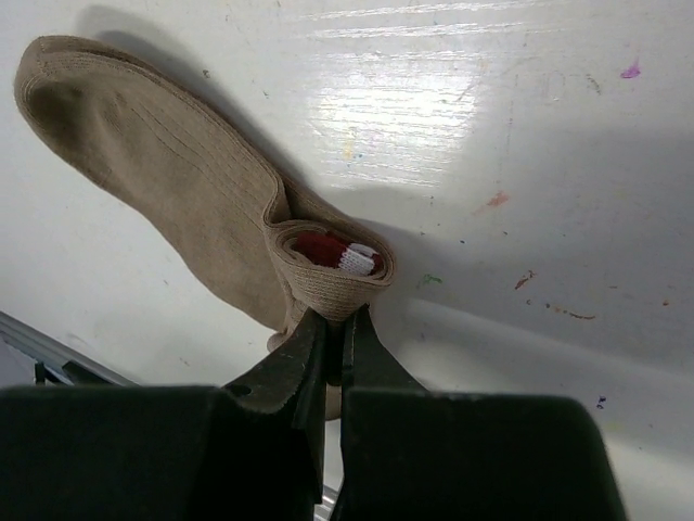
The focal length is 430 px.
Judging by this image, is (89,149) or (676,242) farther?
(89,149)

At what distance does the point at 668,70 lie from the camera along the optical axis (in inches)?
3.28

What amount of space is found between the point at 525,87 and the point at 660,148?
0.03 metres

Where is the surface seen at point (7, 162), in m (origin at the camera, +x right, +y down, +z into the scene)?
(-0.215, -0.059, 0.260)

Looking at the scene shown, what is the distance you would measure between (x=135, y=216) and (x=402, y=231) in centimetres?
15.3

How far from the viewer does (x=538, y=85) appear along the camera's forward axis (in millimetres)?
96

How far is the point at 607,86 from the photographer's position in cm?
9.0

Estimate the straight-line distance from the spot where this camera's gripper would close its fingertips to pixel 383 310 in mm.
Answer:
23

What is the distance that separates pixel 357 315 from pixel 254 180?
0.07 meters

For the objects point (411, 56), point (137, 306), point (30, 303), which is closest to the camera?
point (411, 56)

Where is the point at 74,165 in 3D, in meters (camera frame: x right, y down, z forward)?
(-0.126, -0.042, 0.189)

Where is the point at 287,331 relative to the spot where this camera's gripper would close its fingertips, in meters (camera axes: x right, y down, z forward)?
(-0.027, 0.016, 0.051)

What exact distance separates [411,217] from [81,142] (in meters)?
0.15

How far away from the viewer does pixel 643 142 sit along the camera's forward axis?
0.09 metres

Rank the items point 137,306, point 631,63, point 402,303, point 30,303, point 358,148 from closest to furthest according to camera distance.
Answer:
1. point 631,63
2. point 358,148
3. point 402,303
4. point 137,306
5. point 30,303

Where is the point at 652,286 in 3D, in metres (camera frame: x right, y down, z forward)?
(0.077, 0.007, 0.109)

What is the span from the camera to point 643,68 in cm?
8.5

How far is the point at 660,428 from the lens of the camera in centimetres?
13.3

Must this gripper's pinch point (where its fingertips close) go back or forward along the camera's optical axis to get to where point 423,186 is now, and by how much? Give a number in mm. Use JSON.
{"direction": "back", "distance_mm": 23}

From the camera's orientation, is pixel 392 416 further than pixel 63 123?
No

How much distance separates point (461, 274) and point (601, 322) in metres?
0.04

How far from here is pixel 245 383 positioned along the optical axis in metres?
0.08

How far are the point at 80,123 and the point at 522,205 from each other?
0.18m

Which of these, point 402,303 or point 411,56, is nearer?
point 411,56

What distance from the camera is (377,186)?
134 mm

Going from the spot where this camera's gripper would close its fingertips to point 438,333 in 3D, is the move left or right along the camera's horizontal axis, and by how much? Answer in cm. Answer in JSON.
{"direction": "right", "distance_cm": 3.6}

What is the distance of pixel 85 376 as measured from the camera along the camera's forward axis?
0.45m
